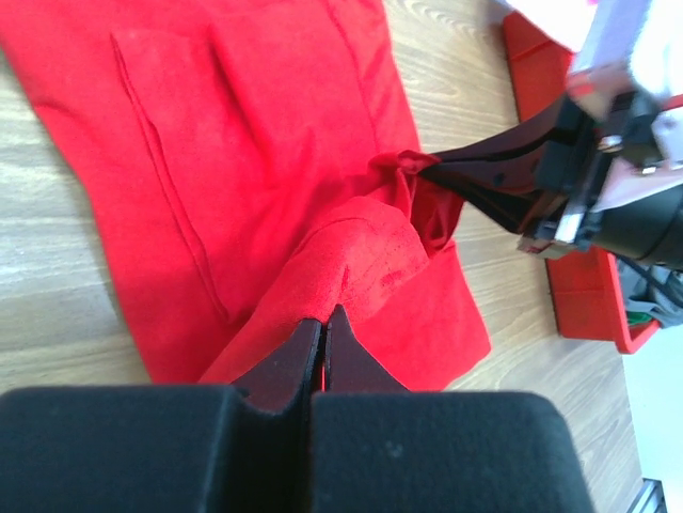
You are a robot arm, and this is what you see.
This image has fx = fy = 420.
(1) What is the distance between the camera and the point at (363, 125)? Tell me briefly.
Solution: Maybe 0.32m.
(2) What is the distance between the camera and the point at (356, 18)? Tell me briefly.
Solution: Maybe 0.33m.
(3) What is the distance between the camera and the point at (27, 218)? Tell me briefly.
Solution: Maybe 0.19m.
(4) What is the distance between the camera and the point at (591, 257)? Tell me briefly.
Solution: Maybe 0.46m.
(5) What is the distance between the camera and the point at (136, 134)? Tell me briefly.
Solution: Maybe 0.21m.
